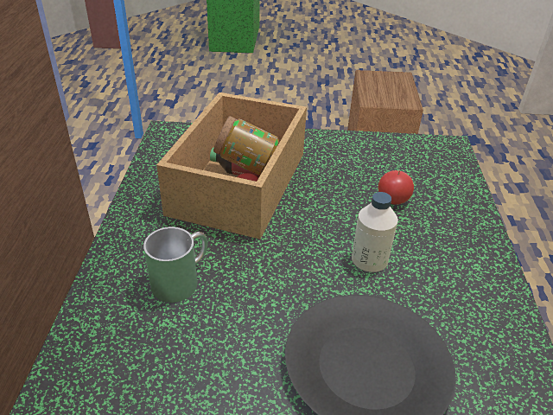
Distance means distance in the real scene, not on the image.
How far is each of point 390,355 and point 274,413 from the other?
0.196 metres

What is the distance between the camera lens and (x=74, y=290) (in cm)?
86.9

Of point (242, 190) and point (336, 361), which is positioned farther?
point (242, 190)

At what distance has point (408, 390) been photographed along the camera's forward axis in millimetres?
748

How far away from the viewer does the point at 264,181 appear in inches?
36.28

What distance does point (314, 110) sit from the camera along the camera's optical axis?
2890 millimetres

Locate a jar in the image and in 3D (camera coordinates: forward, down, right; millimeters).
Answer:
(245, 145), at (982, -114, -57)

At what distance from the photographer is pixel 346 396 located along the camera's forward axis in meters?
0.736

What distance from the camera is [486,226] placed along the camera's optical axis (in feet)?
3.384

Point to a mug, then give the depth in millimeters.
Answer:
(174, 272), 816 millimeters

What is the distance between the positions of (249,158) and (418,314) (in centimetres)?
40.1

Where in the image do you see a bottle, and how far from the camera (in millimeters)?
(374, 234), 875 millimeters

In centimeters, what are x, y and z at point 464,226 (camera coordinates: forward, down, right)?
(102.9, 3.7, 35.4)

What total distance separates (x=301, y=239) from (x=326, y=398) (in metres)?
0.329

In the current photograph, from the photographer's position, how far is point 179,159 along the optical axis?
1010mm

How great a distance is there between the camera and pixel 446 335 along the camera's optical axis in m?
0.830

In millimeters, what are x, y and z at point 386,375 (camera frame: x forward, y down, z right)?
(765, 238, 156)

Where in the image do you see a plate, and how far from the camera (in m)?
(369, 359), 0.785 m

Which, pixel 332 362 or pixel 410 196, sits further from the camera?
pixel 410 196

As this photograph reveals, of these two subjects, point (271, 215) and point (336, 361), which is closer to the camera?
point (336, 361)

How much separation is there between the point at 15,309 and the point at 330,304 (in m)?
0.726
